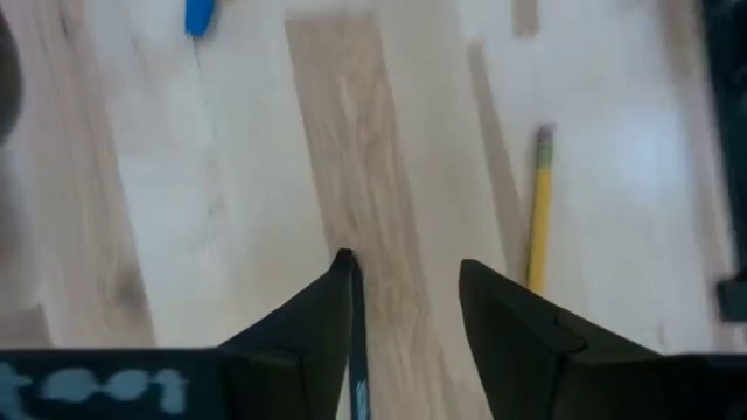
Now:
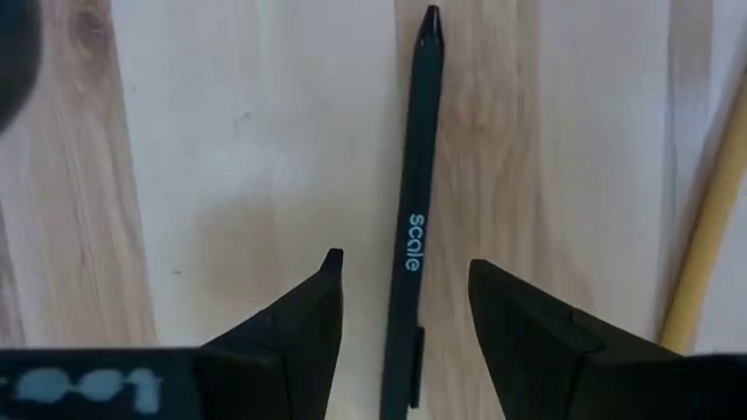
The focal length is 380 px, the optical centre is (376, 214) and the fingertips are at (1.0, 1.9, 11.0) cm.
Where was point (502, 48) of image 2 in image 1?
[400, 267]
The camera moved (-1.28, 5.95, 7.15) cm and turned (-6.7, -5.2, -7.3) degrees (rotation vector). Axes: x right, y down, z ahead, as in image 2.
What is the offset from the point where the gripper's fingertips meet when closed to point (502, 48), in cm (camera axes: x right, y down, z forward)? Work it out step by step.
In image 1: (400, 267)
Lens distortion: small
With the camera's turn undone = (400, 267) rotated by (6.7, 5.2, 7.3) degrees = (430, 227)
Shift in y = 227 − 48 = 179 px
Pixels from centre = 227 − 214 = 13 px
Depth = (focal length × move down − pixels from centre × move ahead) / shift = (380 × 5.95 − 13 × 7.15) / 179 = (2261 − 92.95) / 179 = 2168.05 / 179 = 12.1 cm
Right of the camera = (x − centre x) × depth / focal length = (502 − 376) × 12.1 / 380 = 4.0 cm
Down from the camera = (y − centre y) × depth / focal length = (48 − 214) × 12.1 / 380 = -5.3 cm
From the fingertips = (right, down, depth) − fingertips = (4.0, -5.3, 12.1) − (1.0, 1.9, 11.0) = (3.0, -7.2, 1.1) cm
Between the fingers? no
